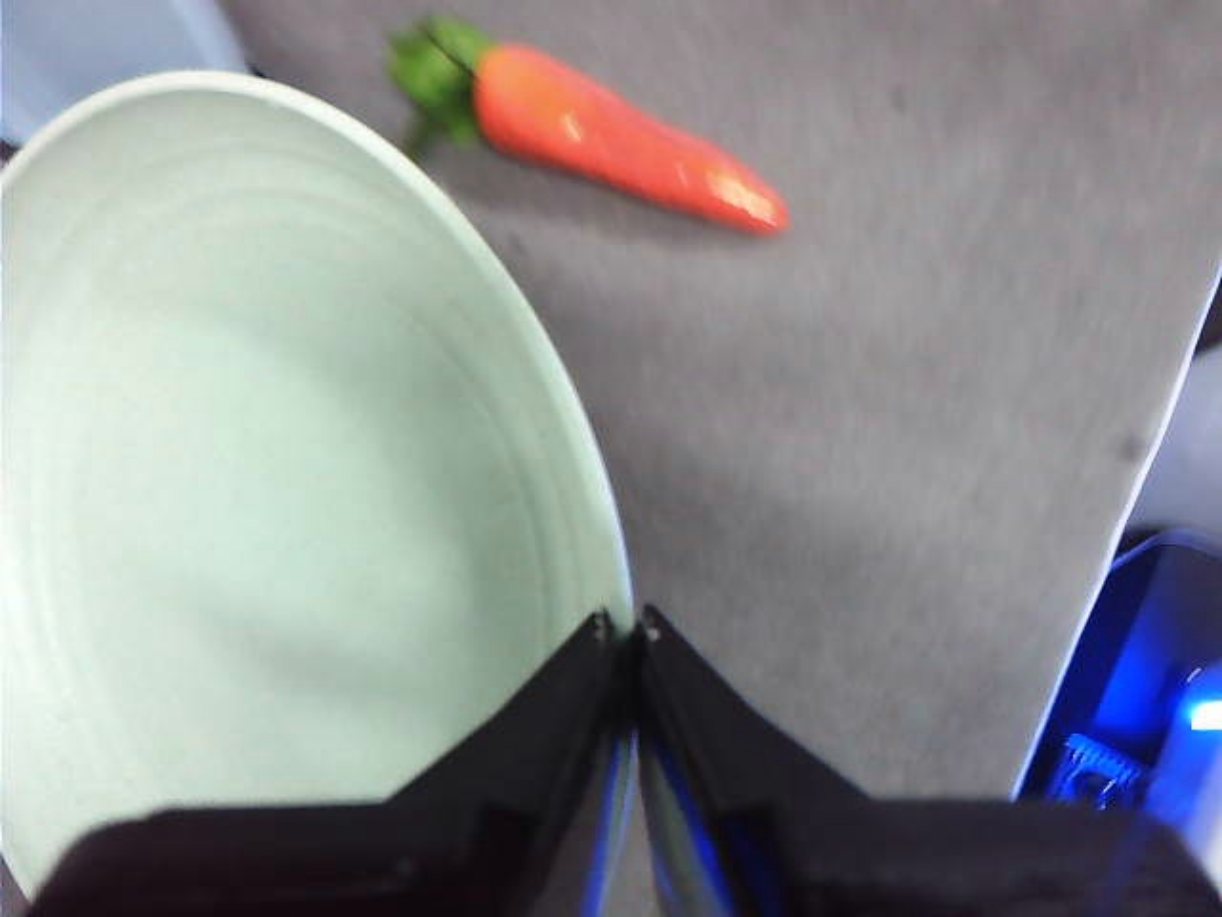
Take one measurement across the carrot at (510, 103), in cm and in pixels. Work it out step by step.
True size ~ 14.8 cm
Edge pixels: (391, 75), (727, 155)
Size in the image = sqrt((727 - 391)**2 + (155 - 75)**2) = 345 px
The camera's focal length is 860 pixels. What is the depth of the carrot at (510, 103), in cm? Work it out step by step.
Depth = focal length * true size / size in the image = 860 * 14.8 / 345 = 36.9 cm
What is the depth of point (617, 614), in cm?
12.6
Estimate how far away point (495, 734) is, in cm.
9.1
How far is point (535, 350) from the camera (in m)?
0.138
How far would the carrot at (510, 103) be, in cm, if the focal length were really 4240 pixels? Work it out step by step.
Depth = focal length * true size / size in the image = 4240 * 14.8 / 345 = 181.9 cm
